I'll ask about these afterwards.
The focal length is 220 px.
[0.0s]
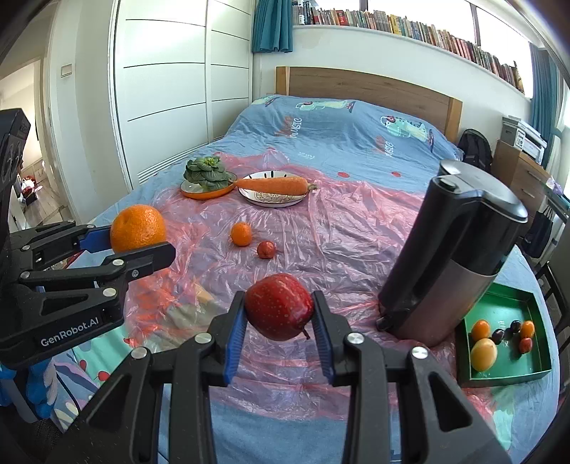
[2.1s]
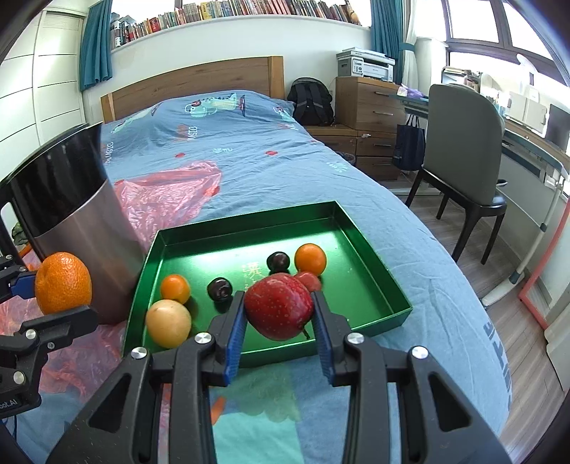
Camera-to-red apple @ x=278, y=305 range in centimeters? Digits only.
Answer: 9.8
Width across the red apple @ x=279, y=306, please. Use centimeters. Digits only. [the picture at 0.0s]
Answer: 3.4
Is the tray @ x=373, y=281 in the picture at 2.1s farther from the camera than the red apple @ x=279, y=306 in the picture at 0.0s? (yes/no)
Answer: Yes.
